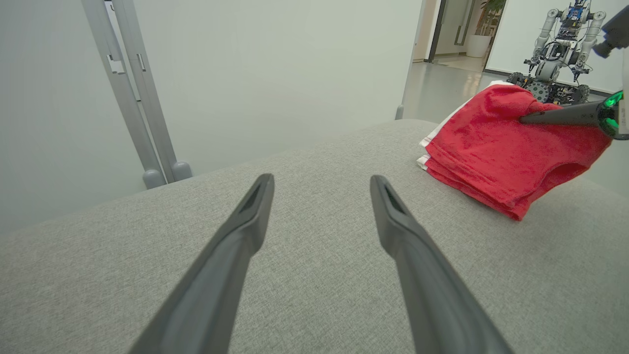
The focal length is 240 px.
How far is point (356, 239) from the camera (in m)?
0.245
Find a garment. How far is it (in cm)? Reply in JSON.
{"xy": [496, 142], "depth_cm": 30.7}
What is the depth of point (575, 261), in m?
0.241
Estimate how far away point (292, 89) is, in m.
0.750
